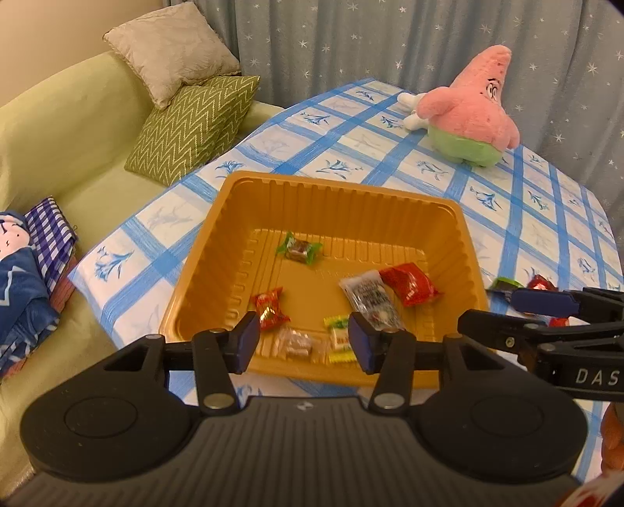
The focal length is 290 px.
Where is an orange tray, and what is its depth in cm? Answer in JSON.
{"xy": [367, 227], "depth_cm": 33.8}
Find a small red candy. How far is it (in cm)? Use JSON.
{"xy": [410, 284], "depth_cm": 27.6}
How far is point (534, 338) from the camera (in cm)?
10.0
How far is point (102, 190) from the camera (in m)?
0.88
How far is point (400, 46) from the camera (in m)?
0.66
